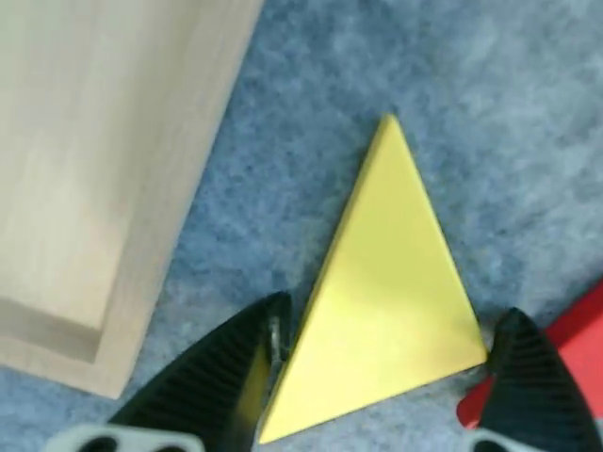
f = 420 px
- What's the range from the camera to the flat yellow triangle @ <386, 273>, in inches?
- 4.1 in
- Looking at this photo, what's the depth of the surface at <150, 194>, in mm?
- 97 mm
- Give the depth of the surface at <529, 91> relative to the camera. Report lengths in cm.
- 9.6 cm
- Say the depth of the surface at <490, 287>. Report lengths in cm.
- 11.4 cm
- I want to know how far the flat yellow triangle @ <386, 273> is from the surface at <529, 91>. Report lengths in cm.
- 5.2 cm
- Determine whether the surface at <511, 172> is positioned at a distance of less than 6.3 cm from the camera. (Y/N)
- N
